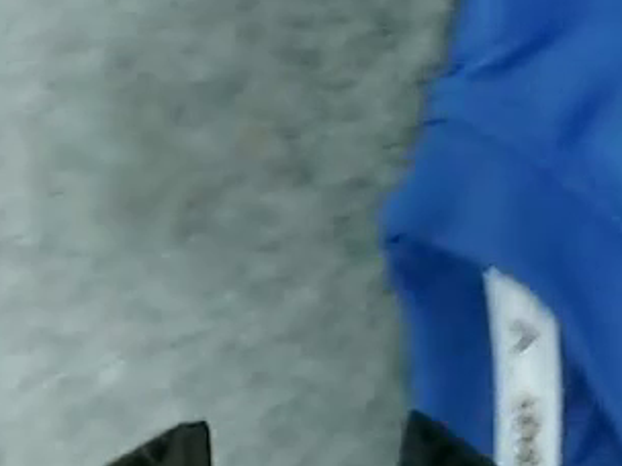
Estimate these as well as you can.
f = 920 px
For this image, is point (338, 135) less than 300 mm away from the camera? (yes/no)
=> yes
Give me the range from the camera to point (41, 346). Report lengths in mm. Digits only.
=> 178
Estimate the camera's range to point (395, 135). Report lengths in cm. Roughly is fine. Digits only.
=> 17
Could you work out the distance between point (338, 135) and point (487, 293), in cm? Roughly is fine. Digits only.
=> 4
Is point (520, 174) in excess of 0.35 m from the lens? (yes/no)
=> no
